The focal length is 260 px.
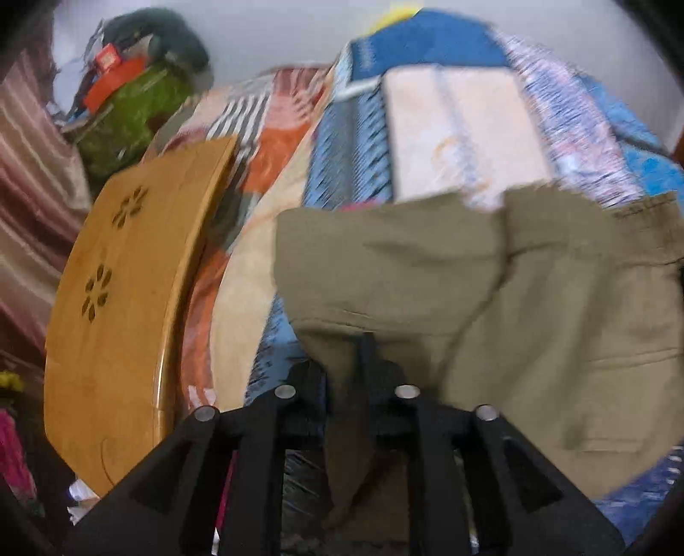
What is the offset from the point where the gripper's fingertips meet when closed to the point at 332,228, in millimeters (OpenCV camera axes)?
(-6, -63, 21)

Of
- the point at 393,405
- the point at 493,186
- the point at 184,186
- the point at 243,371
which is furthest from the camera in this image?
the point at 184,186

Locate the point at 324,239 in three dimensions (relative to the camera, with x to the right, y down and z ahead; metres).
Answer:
(-0.011, -0.021, 0.148)

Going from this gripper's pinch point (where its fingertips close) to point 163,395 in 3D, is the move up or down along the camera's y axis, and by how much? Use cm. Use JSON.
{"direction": "down", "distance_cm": 6.6}

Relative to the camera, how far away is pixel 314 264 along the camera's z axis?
0.141 metres

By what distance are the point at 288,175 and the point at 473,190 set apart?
0.181 m

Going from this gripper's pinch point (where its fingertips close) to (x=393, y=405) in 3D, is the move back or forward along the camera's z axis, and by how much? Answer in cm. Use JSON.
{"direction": "back", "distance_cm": 5.6}

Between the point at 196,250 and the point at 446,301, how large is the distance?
23.1 cm

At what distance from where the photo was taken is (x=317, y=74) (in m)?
0.415

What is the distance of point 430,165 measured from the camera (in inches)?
7.11

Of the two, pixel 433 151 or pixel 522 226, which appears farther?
pixel 433 151

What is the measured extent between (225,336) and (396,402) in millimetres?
122

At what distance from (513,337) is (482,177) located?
128mm

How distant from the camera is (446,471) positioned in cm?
4.6

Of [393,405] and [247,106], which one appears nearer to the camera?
[393,405]

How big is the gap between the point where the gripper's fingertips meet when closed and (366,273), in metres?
0.039

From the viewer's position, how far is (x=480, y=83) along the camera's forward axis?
0.625 feet

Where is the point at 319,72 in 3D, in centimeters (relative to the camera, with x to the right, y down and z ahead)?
(-4.9, -41.1, 41.4)

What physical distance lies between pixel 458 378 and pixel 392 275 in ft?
0.208

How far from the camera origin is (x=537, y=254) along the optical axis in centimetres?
12.1

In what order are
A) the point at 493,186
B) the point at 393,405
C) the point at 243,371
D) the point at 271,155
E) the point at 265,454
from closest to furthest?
the point at 265,454
the point at 393,405
the point at 243,371
the point at 493,186
the point at 271,155

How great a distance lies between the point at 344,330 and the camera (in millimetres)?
123

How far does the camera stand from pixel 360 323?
0.416 ft

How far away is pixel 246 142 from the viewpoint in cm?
39.1

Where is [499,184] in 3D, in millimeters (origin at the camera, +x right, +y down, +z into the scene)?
(124, -72, 172)

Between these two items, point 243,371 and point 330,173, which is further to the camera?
point 330,173

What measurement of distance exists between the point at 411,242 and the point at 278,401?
0.109 m
